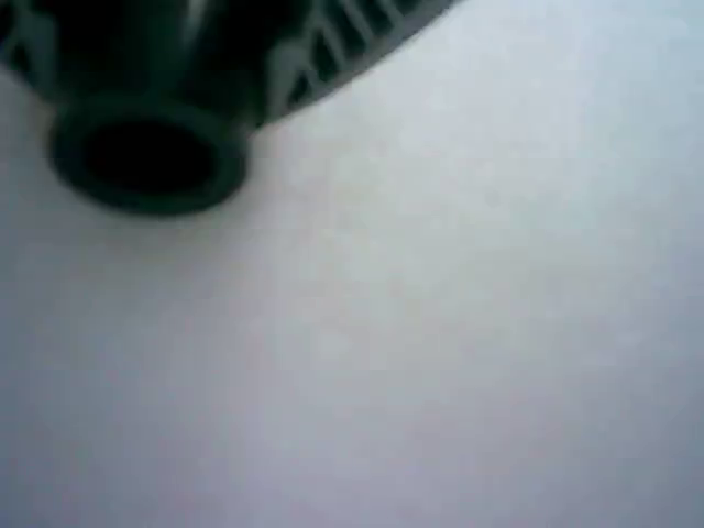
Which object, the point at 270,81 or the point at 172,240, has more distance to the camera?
the point at 172,240
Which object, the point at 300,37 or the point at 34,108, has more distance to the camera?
the point at 34,108
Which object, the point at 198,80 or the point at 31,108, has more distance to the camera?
the point at 31,108
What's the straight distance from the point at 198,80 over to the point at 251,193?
approx. 5.9 centimeters
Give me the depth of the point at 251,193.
approx. 12.9 centimeters
